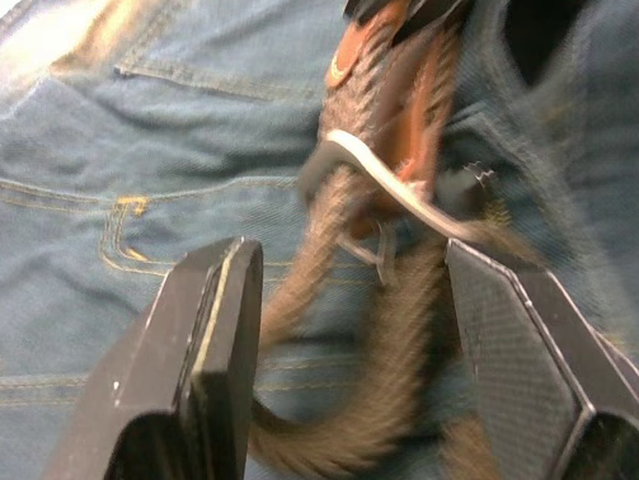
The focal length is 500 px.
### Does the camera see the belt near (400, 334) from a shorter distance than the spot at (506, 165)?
Yes.

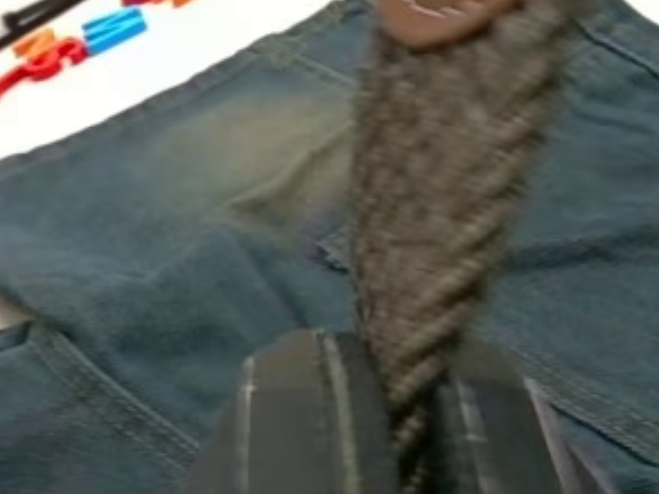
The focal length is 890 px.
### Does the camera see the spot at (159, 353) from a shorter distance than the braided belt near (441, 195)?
No.

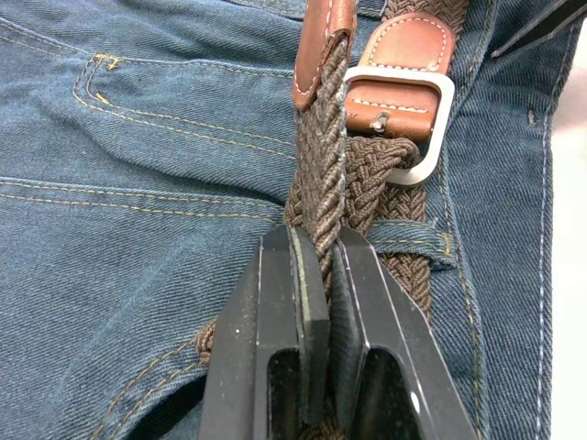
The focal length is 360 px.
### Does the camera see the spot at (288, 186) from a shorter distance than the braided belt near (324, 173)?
No.

